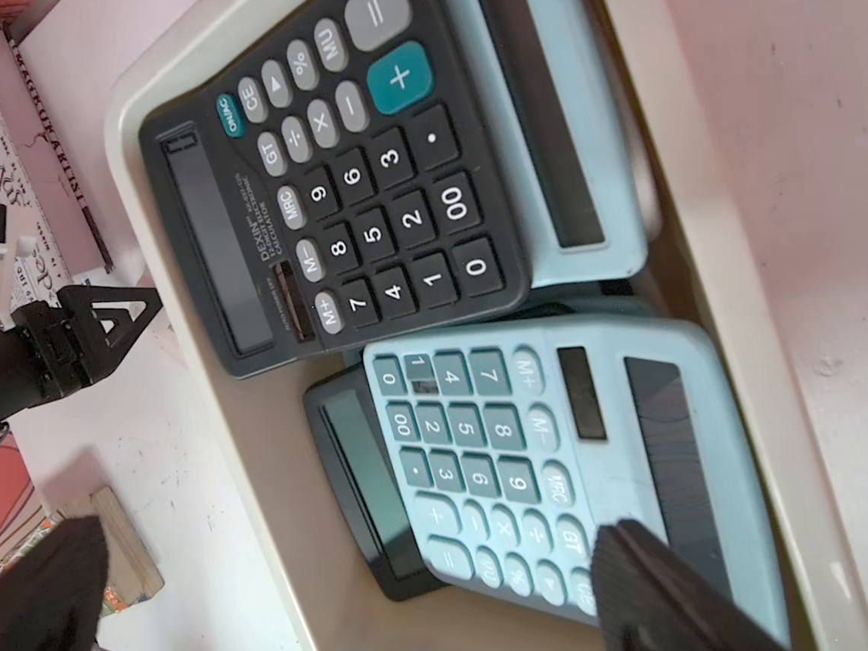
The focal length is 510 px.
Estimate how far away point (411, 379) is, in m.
0.228
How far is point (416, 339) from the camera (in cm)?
22.3
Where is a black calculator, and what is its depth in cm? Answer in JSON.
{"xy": [320, 165], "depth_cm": 20.0}
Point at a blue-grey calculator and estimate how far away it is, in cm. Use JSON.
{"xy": [567, 423], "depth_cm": 18.7}
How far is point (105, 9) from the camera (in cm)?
43.0
